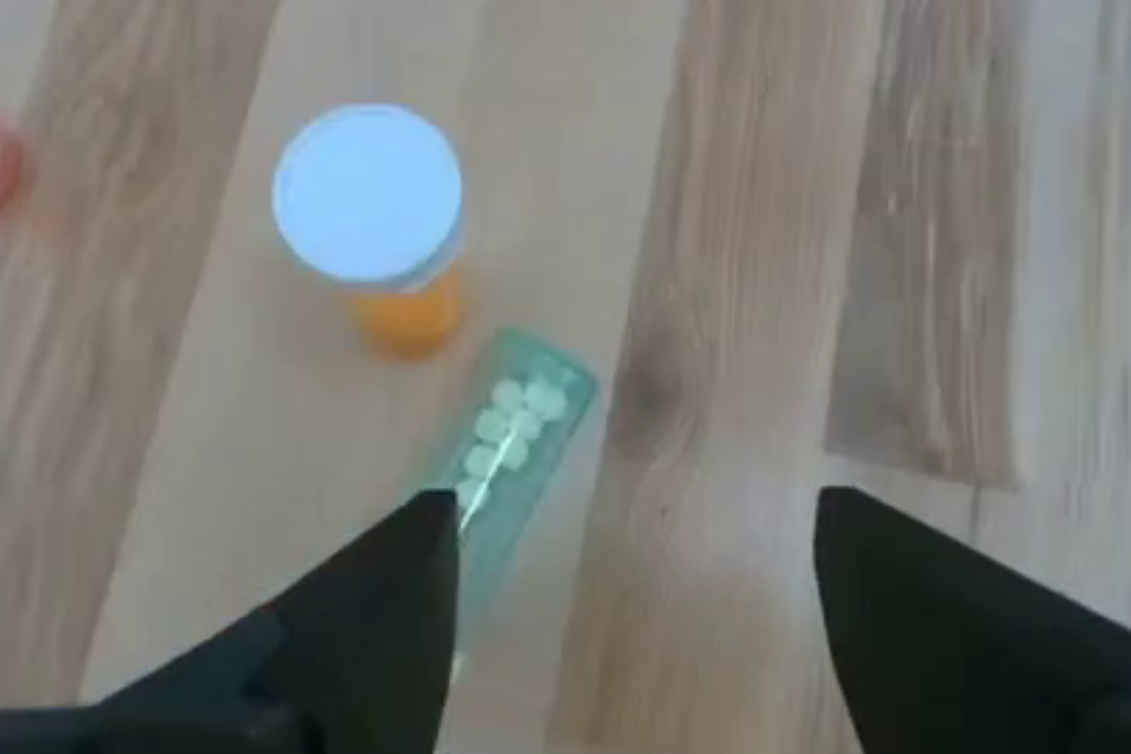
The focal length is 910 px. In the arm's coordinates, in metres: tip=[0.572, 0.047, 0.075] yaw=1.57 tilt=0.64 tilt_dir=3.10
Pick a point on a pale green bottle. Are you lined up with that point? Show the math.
Pale green bottle: at (515, 428)
Where the gripper would land, going straight down: (563, 557)
Error right in the image ≈ -0.010 m
Error up in the image ≈ 0.025 m
Image right, in the arm's axes = (cos(yaw), sin(yaw)) = (cos(1.57), sin(1.57)) = (0.001, 1.000)
Image up, in the arm's axes = (-sin(yaw), cos(yaw)) = (-1.000, 0.001)
Move = error right * image right + error up * image up = -0.010 * (0.001, 1.000) + 0.025 * (-1.000, 0.001) = (-0.025, -0.010) m
Goal = tip + move = (0.572, 0.047) + (-0.025, -0.010) = (0.547, 0.037) m
Length of the move = sqrt((-0.025)^2 + (-0.010)^2) = 0.027 m
Lined up (within 0.02 m)? 0.027 >= 0.02, so no
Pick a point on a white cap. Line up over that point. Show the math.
White cap: at (370, 210)
Where the gripper would land, going straight down: (563, 557)
Error right in the image ≈ -0.031 m
Error up in the image ≈ 0.042 m
Image right, in the arm's axes = (cos(yaw), sin(yaw)) = (cos(1.57), sin(1.57)) = (0.001, 1.000)
Image up, in the arm's axes = (-sin(yaw), cos(yaw)) = (-1.000, 0.001)
Move = error right * image right + error up * image up = -0.031 * (0.001, 1.000) + 0.042 * (-1.000, 0.001) = (-0.042, -0.031) m
Goal = tip + move = (0.572, 0.047) + (-0.042, -0.031) = (0.530, 0.016) m
Length of the move = sqrt((-0.042)^2 + (-0.031)^2) = 0.052 m
Lined up before moving (within 0.02 m)? 0.052 >= 0.02, so no
